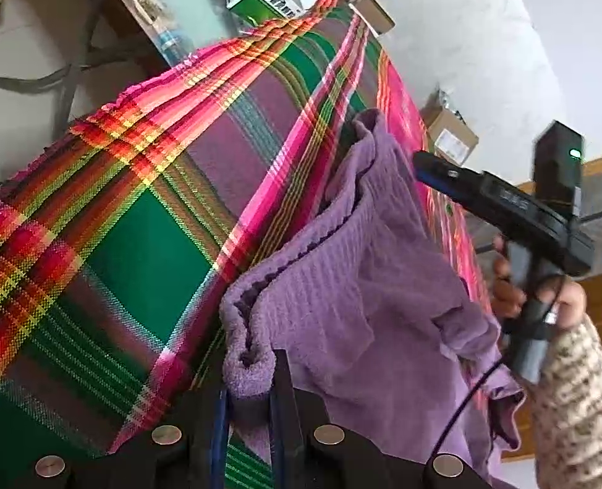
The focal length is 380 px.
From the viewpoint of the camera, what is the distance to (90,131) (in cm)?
11.1

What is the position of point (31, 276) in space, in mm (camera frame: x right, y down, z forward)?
(-69, 8, 81)

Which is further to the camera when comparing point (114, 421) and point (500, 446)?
point (500, 446)

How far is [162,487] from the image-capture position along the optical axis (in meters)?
0.063

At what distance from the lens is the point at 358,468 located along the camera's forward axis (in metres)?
0.067

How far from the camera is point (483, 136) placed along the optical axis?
139.7cm

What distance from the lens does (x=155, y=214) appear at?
0.119 meters

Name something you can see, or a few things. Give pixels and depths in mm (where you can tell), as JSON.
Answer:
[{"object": "purple garment", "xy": [353, 294]}, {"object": "plaid cloth", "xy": [38, 280], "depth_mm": 82}]

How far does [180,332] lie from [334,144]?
189mm

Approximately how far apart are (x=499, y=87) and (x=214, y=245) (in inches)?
59.81

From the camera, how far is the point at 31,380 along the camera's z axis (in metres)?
0.073

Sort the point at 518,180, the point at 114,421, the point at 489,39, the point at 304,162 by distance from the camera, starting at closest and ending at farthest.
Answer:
the point at 114,421, the point at 304,162, the point at 489,39, the point at 518,180

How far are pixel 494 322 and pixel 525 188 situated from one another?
1.436 meters

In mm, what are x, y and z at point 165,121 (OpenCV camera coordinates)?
(-52, -49, 137)

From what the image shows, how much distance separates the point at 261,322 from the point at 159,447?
61 millimetres

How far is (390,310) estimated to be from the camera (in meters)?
0.239

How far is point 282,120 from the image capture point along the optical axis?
0.209 m

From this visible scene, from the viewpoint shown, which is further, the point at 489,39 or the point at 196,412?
the point at 489,39
